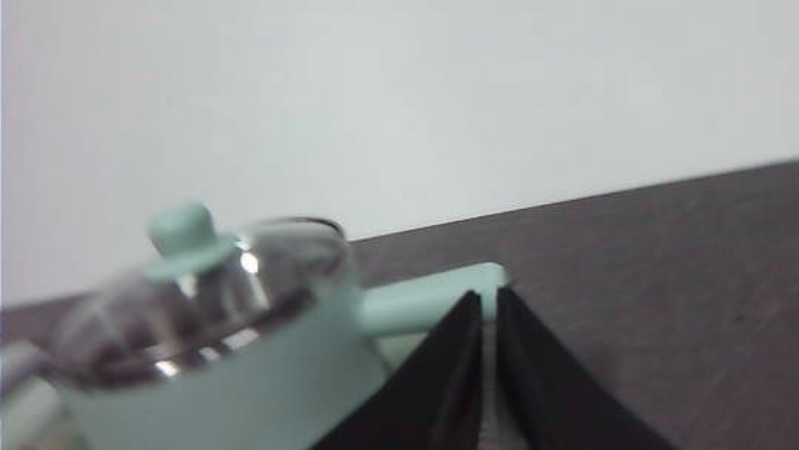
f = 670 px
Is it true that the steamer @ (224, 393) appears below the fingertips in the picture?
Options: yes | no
yes

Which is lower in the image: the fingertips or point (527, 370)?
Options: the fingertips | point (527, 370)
point (527, 370)

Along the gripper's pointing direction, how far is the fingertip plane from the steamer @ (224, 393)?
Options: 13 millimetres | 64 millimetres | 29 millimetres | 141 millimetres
141 millimetres

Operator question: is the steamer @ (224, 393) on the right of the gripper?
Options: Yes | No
No

